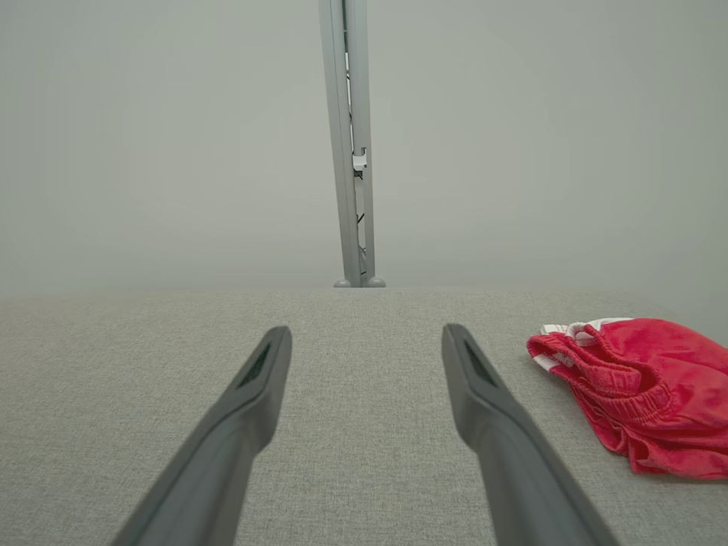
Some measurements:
distance from camera to pixel (x=171, y=201)? -> roughly 753 millimeters
how far away is pixel (x=535, y=291) from pixel (x=535, y=438) -> roughly 438 millimeters
How far away does pixel (x=236, y=340) sit from the point where this was shot? -> roughly 377 millimeters
How far apart are pixel (x=236, y=340) and pixel (x=143, y=469) in real space, point to point? -> roughly 150 millimeters
How far away does pixel (x=143, y=469) sit from the point where this was shot? -> roughly 243 millimeters
Where along the depth axis is pixel (x=535, y=291), counting from the camera? -> roughly 467 millimeters
Which is closer to the camera if you compare pixel (x=535, y=438) and pixel (x=691, y=477)? -> pixel (x=535, y=438)
For this image, determine the depth of pixel (x=381, y=492). -> roughly 224 millimeters
